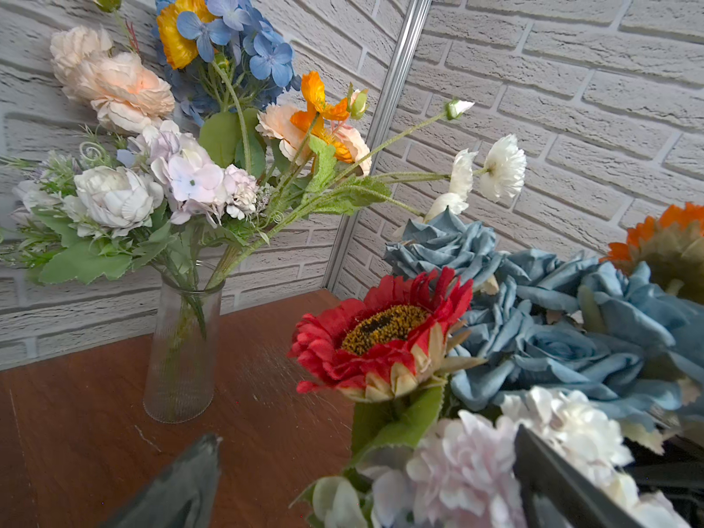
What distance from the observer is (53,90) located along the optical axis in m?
0.35

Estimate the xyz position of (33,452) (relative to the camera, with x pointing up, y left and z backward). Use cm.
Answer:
(-19.7, 35.4, -34.1)

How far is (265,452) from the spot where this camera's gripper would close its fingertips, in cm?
39.9

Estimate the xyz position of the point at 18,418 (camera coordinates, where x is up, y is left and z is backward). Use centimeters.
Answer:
(-17.1, 39.4, -36.5)

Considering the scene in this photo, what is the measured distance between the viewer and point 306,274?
2.684ft

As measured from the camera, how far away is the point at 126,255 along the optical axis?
274 millimetres

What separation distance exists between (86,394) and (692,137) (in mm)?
905

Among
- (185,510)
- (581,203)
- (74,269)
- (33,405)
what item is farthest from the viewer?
(581,203)

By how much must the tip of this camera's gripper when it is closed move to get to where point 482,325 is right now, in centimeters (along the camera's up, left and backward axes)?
(2.4, -6.5, -6.1)

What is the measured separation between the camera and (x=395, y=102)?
0.70 m

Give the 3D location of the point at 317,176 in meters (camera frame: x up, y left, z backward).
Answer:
(0.084, 0.035, -0.314)

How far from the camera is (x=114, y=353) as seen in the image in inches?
18.72

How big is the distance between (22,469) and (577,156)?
841mm

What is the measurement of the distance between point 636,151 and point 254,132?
0.56 meters

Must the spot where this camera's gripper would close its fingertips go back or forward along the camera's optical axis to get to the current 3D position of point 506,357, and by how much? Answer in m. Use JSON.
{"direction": "forward", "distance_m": 0.058}

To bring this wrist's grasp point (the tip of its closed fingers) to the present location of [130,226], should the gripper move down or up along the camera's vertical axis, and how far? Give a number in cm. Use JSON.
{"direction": "up", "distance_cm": 8.2}

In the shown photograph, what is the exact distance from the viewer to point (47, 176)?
259 millimetres

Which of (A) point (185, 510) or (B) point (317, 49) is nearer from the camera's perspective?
(A) point (185, 510)

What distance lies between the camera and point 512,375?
0.14 m

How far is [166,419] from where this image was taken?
0.41 meters

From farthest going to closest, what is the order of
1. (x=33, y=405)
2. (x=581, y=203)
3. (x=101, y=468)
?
(x=581, y=203) → (x=33, y=405) → (x=101, y=468)

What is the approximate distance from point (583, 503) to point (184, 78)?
507mm

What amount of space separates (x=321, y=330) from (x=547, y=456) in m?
0.11

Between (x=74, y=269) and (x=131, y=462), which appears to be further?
(x=131, y=462)

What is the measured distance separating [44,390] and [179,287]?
24.7 cm

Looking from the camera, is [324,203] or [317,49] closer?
[324,203]

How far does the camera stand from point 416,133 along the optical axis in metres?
0.68
